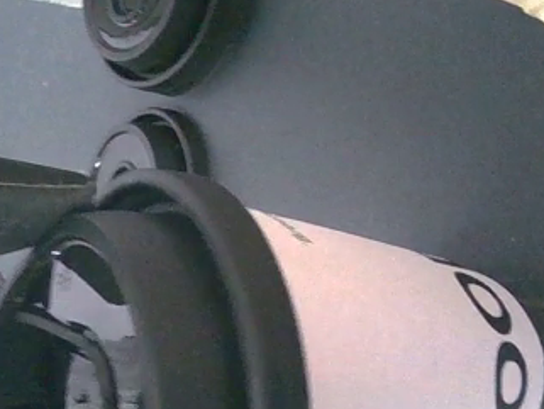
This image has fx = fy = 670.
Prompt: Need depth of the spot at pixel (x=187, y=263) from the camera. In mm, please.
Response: 105 mm.

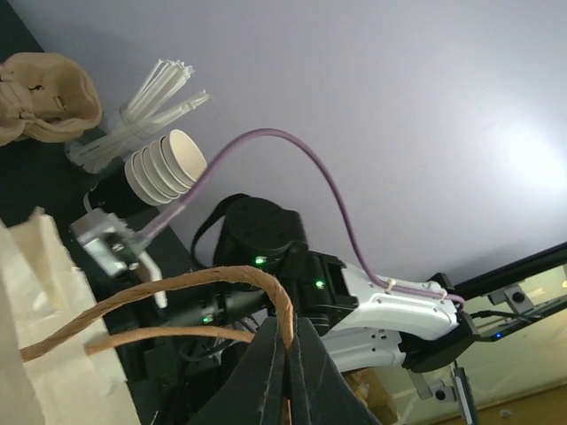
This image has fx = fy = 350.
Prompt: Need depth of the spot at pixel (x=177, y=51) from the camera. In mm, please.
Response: 642 mm.

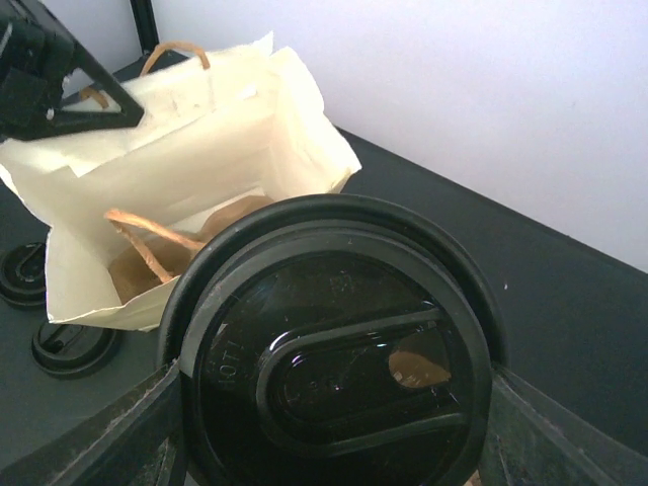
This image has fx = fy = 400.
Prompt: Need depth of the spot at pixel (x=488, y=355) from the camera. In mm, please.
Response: 90 mm.

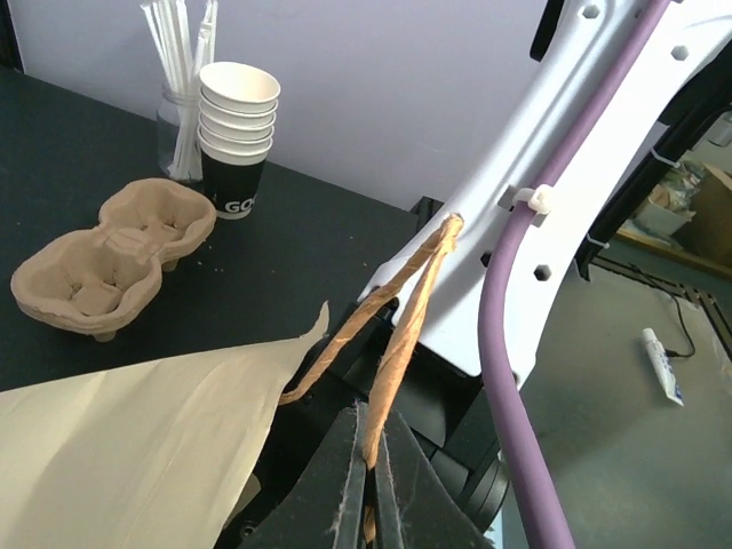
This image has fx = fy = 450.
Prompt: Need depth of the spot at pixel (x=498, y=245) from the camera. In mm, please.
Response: 146 mm.

